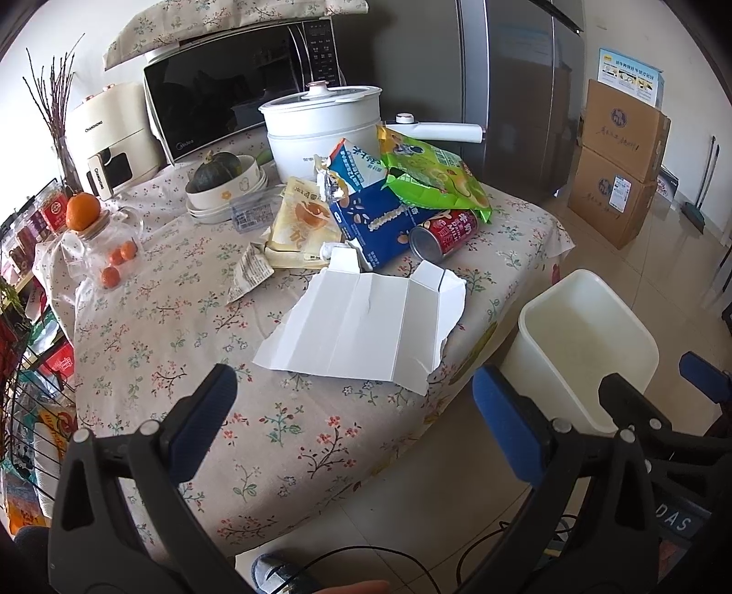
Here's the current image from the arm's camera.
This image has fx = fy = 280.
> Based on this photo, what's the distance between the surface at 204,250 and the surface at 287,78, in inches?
17.8 in
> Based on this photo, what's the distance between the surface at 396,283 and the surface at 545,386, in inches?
9.4 in
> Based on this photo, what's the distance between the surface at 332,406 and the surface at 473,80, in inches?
25.8 in
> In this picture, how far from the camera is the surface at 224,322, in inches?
12.3 in
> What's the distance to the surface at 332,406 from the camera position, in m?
0.231 m
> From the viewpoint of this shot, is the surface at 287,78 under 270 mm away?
no
